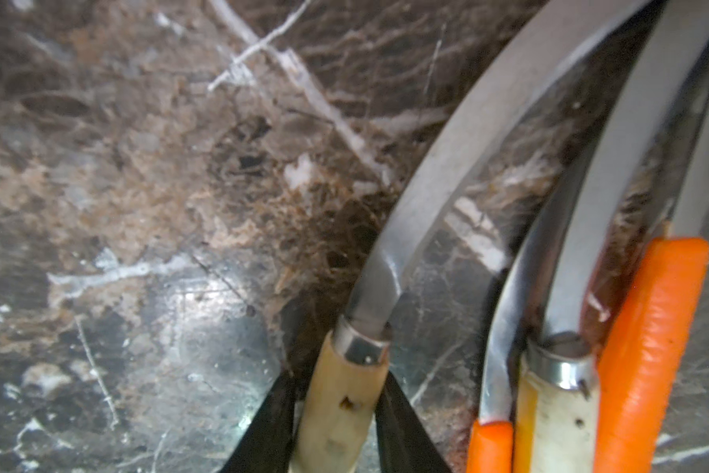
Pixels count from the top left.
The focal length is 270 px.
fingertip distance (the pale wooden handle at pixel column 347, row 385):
2.5 centimeters.
